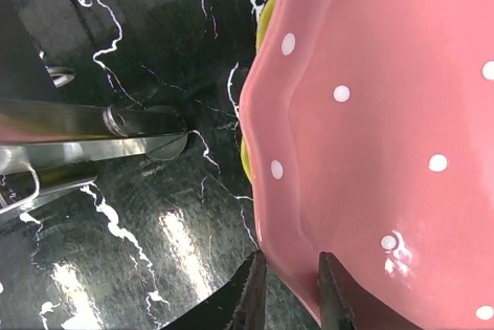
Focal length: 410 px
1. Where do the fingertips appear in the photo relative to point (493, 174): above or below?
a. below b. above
a
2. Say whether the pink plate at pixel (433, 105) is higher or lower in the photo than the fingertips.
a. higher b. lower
a
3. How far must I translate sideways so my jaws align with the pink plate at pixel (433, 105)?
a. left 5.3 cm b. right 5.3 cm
b
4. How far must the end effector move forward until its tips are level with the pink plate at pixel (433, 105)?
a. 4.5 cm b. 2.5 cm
a
